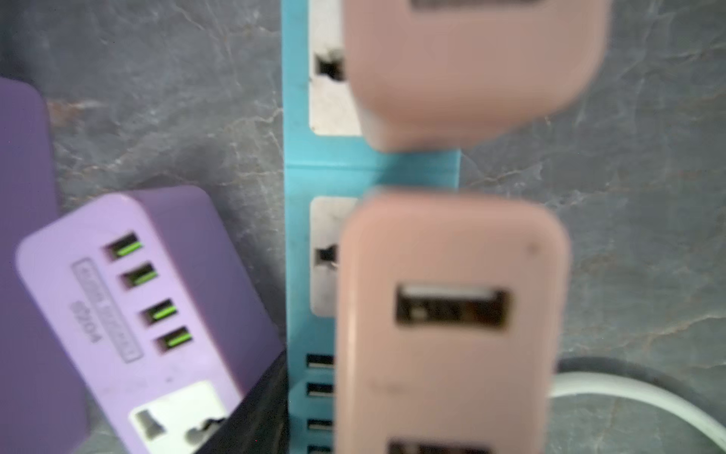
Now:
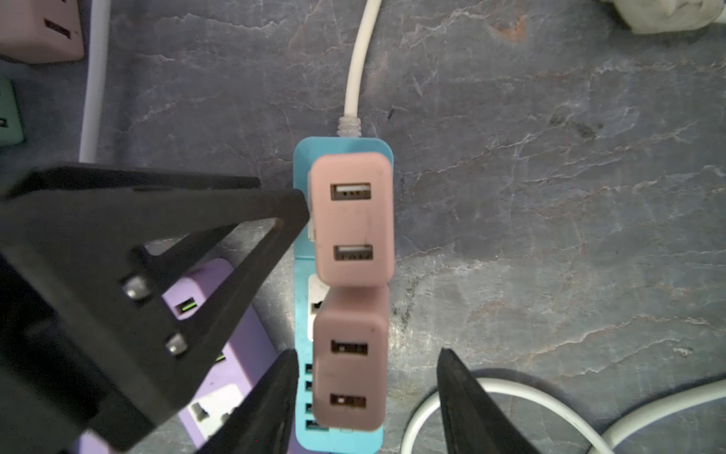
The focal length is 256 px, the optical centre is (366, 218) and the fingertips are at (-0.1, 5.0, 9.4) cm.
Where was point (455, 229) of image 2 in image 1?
[544, 140]
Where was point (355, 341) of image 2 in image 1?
[468, 290]
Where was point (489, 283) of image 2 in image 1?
[592, 227]
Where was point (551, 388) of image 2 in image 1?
[677, 386]
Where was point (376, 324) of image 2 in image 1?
[541, 233]
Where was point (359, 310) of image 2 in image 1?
[485, 199]
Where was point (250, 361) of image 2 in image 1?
[234, 345]
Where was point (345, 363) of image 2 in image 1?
[434, 354]
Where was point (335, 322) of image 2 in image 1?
[417, 230]
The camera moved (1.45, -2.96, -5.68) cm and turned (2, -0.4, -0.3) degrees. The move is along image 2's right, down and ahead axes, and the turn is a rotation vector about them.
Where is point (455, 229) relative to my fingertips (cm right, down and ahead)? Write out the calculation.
In image 1: (544, 140)
Lens distortion: small
Corrected for the turn = (544, 140) rotated by (-2, 0.4, 0.3) degrees = (545, 150)
Parallax in x = 545 - 455 = 90 px
Pixels from centre = 545 - 366 = 179 px
Depth = (focal length · move right - pixels from centre · move ahead) / parallax = (256 · 1.45 - 179 · (-5.68)) / 90 = (371.2 - (-1016.72)) / 90 = 1387.92 / 90 = 15.4 cm
Right of the camera = (x - centre x) · depth / focal length = (455 - 366) · 15.4 / 256 = 5.4 cm
Down from the camera = (y - centre y) · depth / focal length = (229 - 218) · 15.4 / 256 = 0.7 cm
Offset = (right, down, depth) - fingertips = (5.4, 0.7, 15.4) - (-0.1, 5.0, 9.4) = (5.5, -4.3, 6.0) cm
Would the fingertips close on that exact spot? no
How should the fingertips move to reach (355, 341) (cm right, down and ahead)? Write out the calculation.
In image 1: (468, 290)
Lens distortion: small
Corrected for the turn = (468, 290) rotated by (-2, 0.4, 0.3) degrees = (471, 301)
Parallax in x = 471 - 355 = 116 px
Pixels from centre = 471 - 366 = 105 px
Depth = (focal length · move right - pixels from centre · move ahead) / parallax = (256 · 1.45 - 105 · (-5.68)) / 116 = (371.2 - (-596.4)) / 116 = 967.6 / 116 = 8.3 cm
Right of the camera ≈ -0.4 cm
Down from the camera ≈ 3.8 cm
Offset = (right, down, depth) - fingertips = (-0.4, 3.8, 8.3) - (-0.1, 5.0, 9.4) = (-0.3, -1.2, -1.1) cm
Would the fingertips close on that exact spot? maybe
